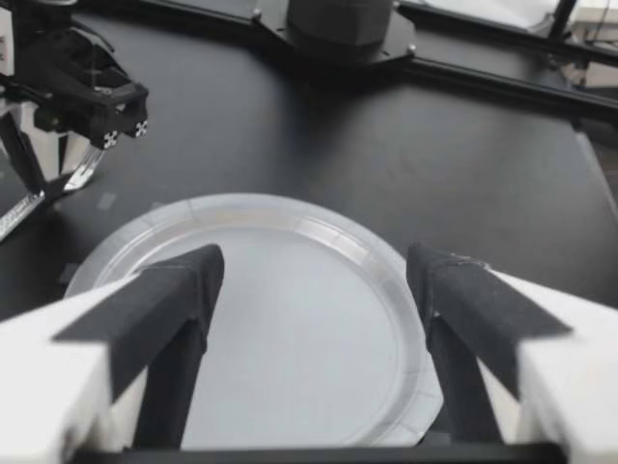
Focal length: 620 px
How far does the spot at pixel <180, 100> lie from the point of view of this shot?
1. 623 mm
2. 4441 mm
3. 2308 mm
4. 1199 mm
1. 623 mm
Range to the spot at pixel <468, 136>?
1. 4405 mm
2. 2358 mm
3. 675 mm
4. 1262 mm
3. 675 mm
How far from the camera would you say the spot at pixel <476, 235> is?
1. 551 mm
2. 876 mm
1. 551 mm
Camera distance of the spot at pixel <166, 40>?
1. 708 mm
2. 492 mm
1. 708 mm
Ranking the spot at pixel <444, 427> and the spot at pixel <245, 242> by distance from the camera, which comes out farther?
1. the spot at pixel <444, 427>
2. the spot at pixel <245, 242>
2. the spot at pixel <245, 242>
